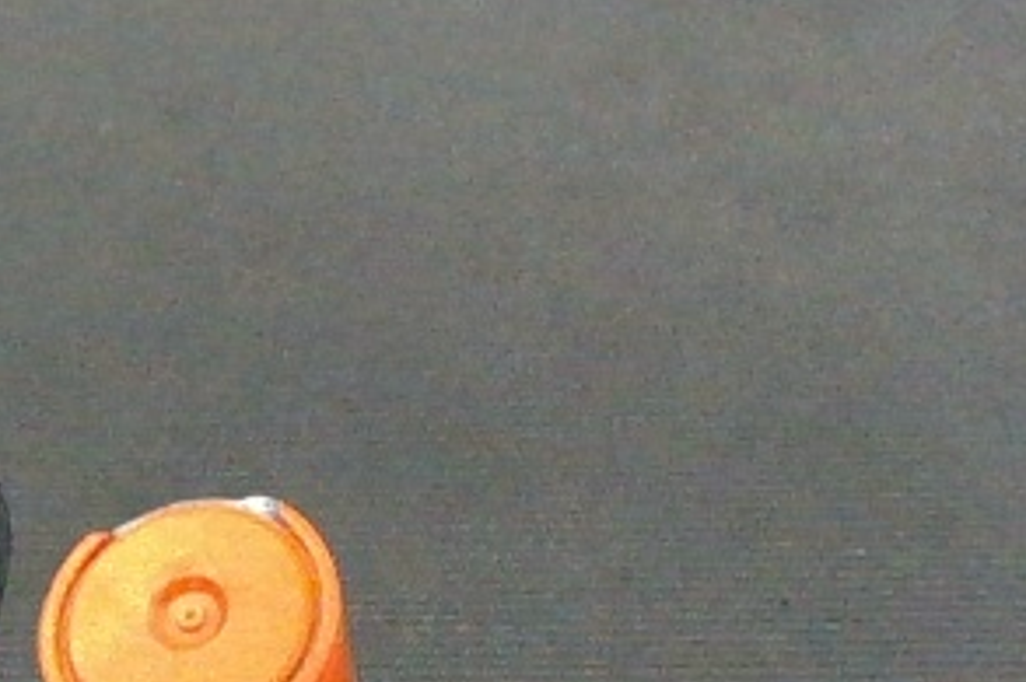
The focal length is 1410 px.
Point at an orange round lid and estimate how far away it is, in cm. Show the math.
Location: (190, 620)
Edge pixels: (74, 678), (309, 561)
Apparent span = √((309 − 74)² + (678 − 561)²) = 263 px
Actual span ≈ 3.7 cm
Distance = focal length × actual span ÷ apparent span = 1410 × 3.7 ÷ 263 = 19.8 cm
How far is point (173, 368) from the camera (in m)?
0.346
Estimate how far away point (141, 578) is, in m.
0.210
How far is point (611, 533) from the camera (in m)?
0.306
